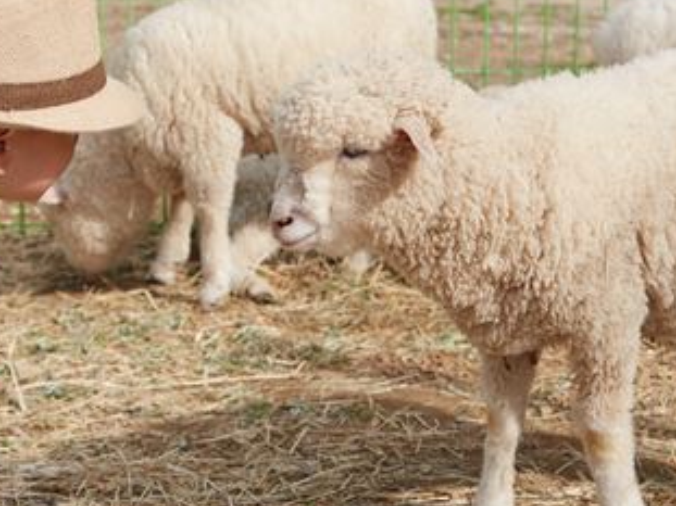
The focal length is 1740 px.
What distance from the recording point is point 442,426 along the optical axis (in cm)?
525

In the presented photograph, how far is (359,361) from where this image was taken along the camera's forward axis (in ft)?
19.9

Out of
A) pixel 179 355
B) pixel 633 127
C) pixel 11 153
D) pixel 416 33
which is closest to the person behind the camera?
pixel 11 153

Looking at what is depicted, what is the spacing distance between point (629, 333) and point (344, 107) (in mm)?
842

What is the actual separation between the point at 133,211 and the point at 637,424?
8.68 ft

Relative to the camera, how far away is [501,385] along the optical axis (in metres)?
4.24

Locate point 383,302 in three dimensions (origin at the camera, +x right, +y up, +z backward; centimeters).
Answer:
(18, -20, -692)

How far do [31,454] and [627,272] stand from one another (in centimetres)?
196

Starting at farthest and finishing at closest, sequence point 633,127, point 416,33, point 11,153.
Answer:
point 416,33
point 633,127
point 11,153

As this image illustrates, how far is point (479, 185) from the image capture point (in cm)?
382

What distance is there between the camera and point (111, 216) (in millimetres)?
7109

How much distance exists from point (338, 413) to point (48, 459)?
3.02 ft

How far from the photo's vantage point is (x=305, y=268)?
7455 mm

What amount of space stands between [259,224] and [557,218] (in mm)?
3569

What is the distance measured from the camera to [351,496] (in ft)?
15.2

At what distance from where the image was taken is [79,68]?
10.8 feet

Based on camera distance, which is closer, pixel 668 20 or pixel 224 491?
pixel 224 491

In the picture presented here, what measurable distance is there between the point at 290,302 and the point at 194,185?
0.61 meters

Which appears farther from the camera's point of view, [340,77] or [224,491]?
[224,491]

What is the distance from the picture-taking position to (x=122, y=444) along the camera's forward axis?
5.13m

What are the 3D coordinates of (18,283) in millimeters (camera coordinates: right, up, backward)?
(-1343, -127, -7275)

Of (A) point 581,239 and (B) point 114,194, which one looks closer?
(A) point 581,239

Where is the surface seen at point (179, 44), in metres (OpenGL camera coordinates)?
(-0.63, 0.83, -6.94)
